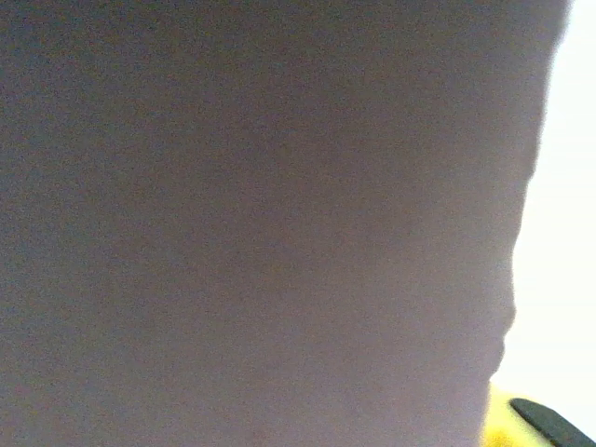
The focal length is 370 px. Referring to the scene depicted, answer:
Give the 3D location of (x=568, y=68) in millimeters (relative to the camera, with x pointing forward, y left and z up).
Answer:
(91, -69, 39)

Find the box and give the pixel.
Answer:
[262, 224]

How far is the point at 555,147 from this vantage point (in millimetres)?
113

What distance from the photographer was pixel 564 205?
0.130m

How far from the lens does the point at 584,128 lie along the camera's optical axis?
10.1 centimetres

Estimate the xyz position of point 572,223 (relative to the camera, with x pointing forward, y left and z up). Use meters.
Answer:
(0.135, -0.104, 0.001)

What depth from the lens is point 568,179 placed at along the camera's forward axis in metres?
0.120

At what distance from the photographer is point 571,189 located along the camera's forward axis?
123 mm

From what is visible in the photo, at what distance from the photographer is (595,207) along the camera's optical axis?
0.122 metres

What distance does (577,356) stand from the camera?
225 mm

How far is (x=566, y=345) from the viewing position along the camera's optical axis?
223 millimetres
